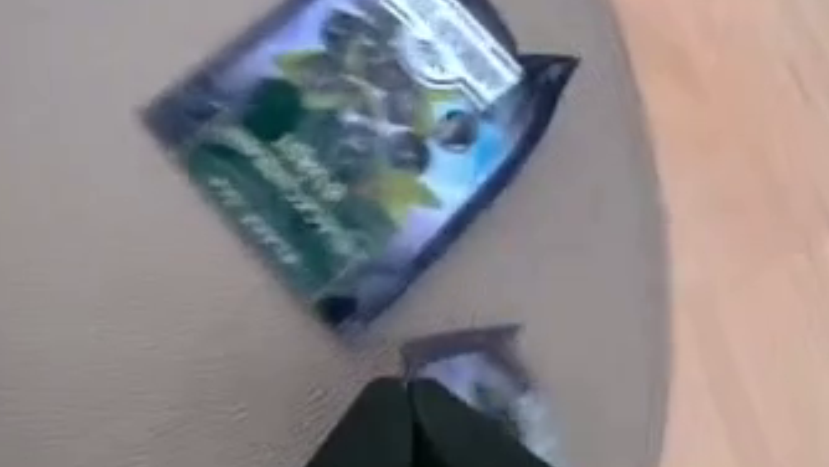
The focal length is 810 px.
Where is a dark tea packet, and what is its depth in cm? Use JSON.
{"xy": [353, 127], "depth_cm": 16.9}
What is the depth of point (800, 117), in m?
0.199
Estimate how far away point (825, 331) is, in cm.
19.3
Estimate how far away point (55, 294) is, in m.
0.160
